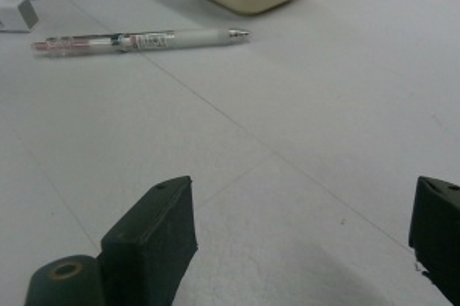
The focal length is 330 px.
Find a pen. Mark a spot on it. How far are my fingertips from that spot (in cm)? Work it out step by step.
Where the fingertips would meet: at (299, 199), depth ≈ 11.2 cm
Pen: at (138, 40), depth ≈ 22.9 cm
Ahead = object depth - fingertip depth = 22.9 - 11.2 = 11.7 cm
Right of the fingertips ≈ -10.3 cm
Down from the fingertips ≈ -10.4 cm
Total distance = √(ahead² + right² + down²) = √(11.7² + (-10.3)² + (-10.4)²) = 18.7 cm
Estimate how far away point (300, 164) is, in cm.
16.8
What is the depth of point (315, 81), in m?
0.212
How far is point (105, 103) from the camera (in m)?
0.196
